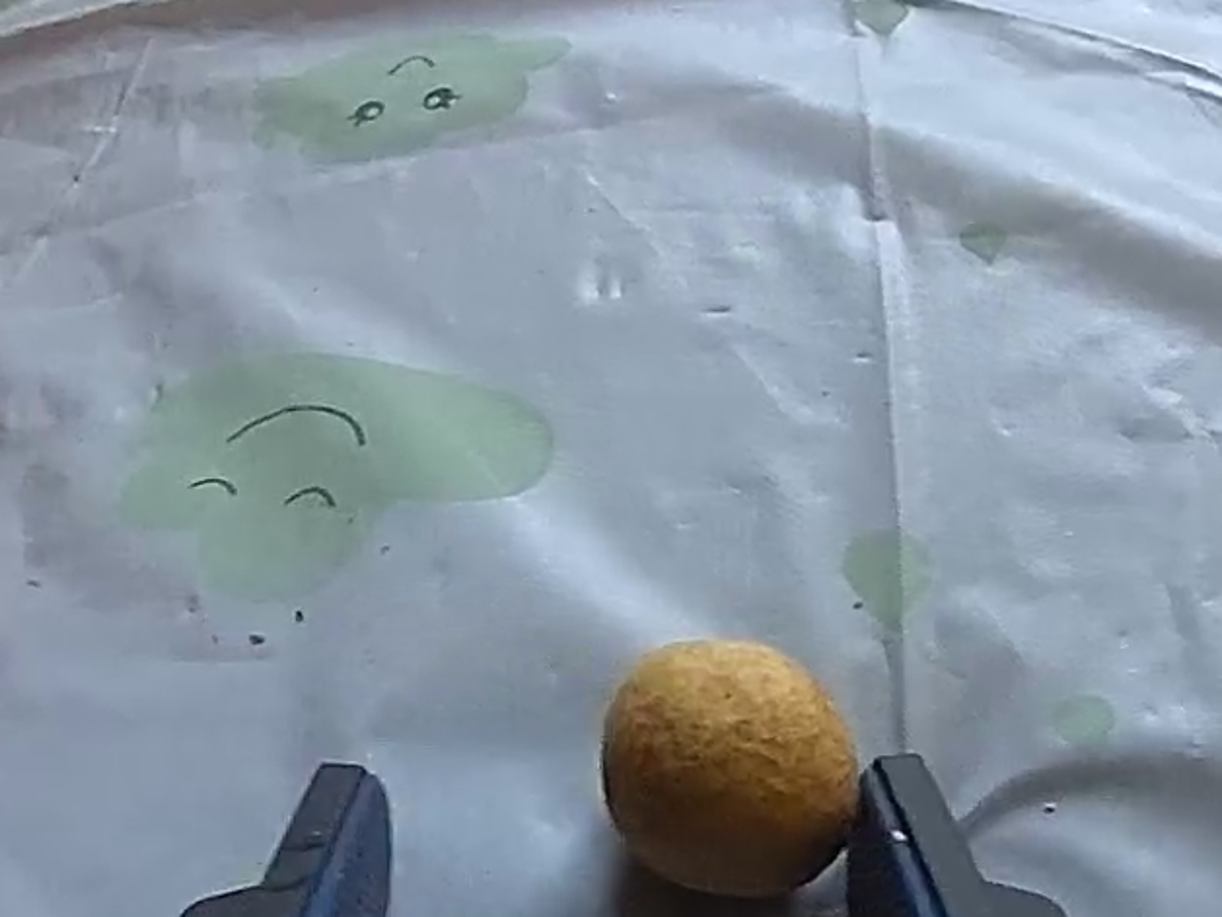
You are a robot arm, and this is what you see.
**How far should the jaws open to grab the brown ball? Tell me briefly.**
About 2.4 cm across.

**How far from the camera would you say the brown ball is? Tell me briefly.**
Close to 10.5 cm.

